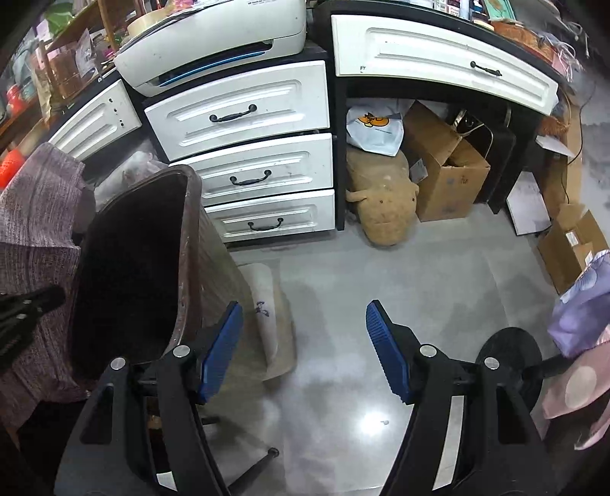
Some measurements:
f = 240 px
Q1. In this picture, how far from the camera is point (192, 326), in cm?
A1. Roughly 15.9 cm.

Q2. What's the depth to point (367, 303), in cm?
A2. Point (367, 303) sits about 68.5 cm away.

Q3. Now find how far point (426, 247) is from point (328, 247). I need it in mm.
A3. About 363 mm.

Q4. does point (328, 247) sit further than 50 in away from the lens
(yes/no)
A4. No.

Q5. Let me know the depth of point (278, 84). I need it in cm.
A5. Maybe 40.0 cm.

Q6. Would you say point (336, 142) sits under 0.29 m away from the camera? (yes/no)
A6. No.

